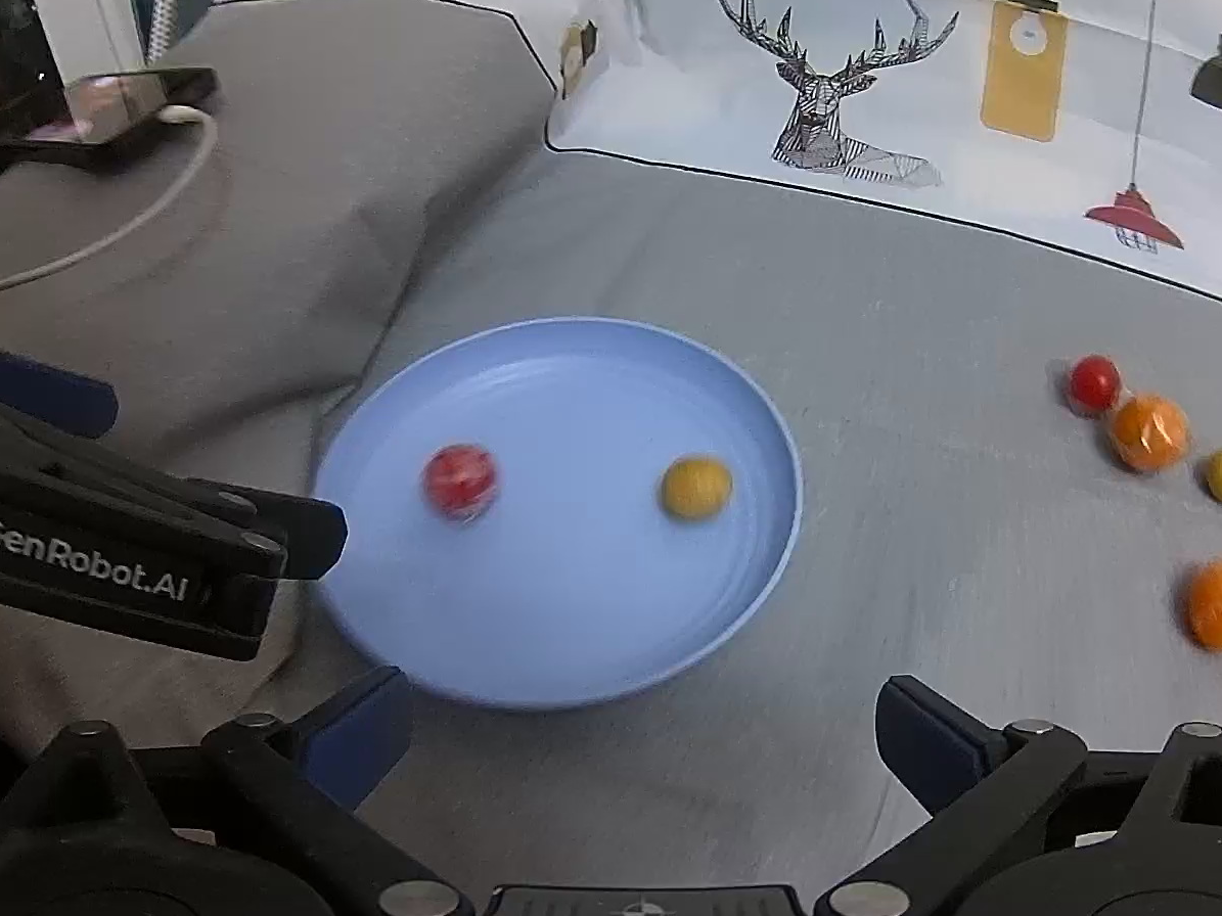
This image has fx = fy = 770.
If a sheet slid horizontally across the camera's lens and covered the yellow-green ball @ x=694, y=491 before the red fruit @ x=461, y=482, which side did it come in from, right or left? right
If the yellow-green ball and the red fruit @ x=461, y=482 swapped places, which way would the yellow-green ball have to move across the image, left or right? left
